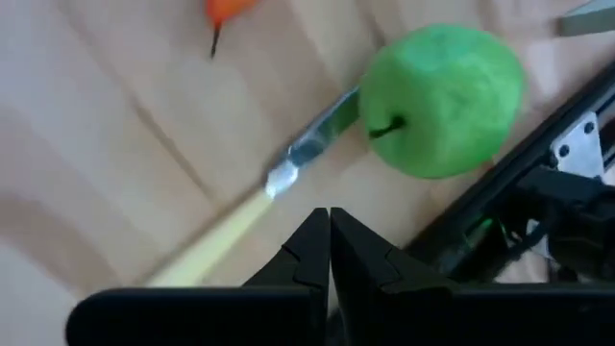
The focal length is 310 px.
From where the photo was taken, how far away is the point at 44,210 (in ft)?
0.477

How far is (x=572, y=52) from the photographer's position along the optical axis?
0.251 m

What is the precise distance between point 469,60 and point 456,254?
0.480ft

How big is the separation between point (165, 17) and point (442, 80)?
127 mm

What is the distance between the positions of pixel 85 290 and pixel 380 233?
0.587 ft

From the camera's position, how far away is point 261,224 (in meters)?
0.188

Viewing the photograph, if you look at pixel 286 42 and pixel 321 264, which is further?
pixel 286 42

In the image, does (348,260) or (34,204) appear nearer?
(348,260)

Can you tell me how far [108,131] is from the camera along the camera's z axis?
14.7 cm

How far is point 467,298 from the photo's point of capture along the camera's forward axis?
3.5cm

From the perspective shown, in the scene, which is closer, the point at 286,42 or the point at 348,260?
the point at 348,260

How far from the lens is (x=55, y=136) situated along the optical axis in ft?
0.459

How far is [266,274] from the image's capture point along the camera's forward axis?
6.3 cm

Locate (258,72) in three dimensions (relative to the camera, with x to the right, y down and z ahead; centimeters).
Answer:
(-2.5, -5.3, 16.6)

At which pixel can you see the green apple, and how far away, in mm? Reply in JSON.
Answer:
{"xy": [444, 99], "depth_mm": 131}

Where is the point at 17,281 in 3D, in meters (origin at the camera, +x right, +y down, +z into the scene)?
(-0.137, 0.052, 0.148)

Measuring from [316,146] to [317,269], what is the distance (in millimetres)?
124

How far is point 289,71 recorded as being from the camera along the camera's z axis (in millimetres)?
172
